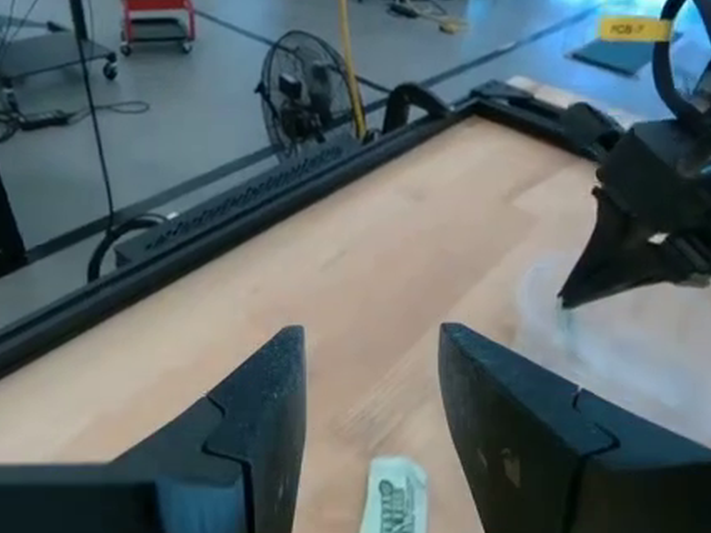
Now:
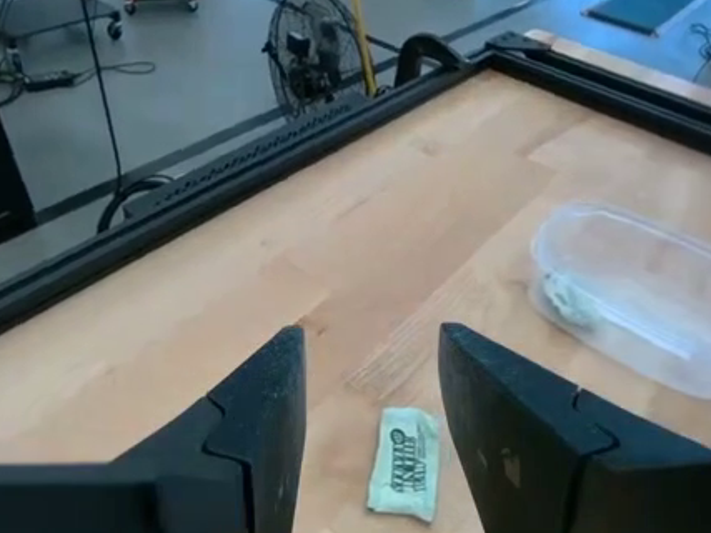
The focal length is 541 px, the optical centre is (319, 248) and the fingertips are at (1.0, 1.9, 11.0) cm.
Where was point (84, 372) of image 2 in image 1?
[72, 422]
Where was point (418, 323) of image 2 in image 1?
[406, 371]
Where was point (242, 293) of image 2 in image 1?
[233, 340]
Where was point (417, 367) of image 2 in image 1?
[405, 415]
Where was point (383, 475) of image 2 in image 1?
[372, 528]
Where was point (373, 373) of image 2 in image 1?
[362, 422]
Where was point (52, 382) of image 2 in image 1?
[40, 434]
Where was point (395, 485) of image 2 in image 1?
out of view
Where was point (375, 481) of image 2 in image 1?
out of view
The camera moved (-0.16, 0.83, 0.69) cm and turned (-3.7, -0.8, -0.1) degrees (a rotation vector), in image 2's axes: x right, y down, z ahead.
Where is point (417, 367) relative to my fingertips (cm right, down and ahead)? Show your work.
Same point in image 1: (405, 415)
Lens distortion: small
Without the rotation = (405, 415) rotated by (3.7, 0.8, 0.1) degrees = (411, 378)
Shift in y = 378 - 367 = 11 px
Pixels from centre = 378 - 248 = 130 px
Depth = (focal length * move down - pixels from centre * move ahead) / shift = (541 * 0.83 - 130 * 0.69) / 11 = (449.03 - 89.7) / 11 = 359.33 / 11 = 32.7 cm
Right of the camera = (x - centre x) * depth / focal length = (417 - 319) * 32.7 / 541 = 5.9 cm
Down from the camera = (y - centre y) * depth / focal length = (367 - 248) * 32.7 / 541 = 7.2 cm
From the fingertips = (right, down, depth) - fingertips = (5.9, 7.2, 32.7) - (1.0, 1.9, 11.0) = (4.9, 5.3, 21.7) cm
Between the fingers? no
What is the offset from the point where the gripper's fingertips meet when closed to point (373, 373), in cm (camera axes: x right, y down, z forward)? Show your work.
Same point in image 1: (362, 422)
Lens distortion: small
Without the rotation = (362, 422) rotated by (3.7, 0.8, 0.1) degrees = (368, 384)
Shift in y = 384 - 373 = 11 px
Pixels from centre = 384 - 248 = 136 px
Depth = (focal length * move down - pixels from centre * move ahead) / shift = (541 * 0.83 - 136 * 0.69) / 11 = (449.03 - 93.84) / 11 = 355.19 / 11 = 32.3 cm
Right of the camera = (x - centre x) * depth / focal length = (373 - 319) * 32.3 / 541 = 3.2 cm
Down from the camera = (y - centre y) * depth / focal length = (373 - 248) * 32.3 / 541 = 7.5 cm
From the fingertips = (right, down, depth) - fingertips = (3.2, 7.5, 32.3) - (1.0, 1.9, 11.0) = (2.2, 5.6, 21.3) cm
Between the fingers? no
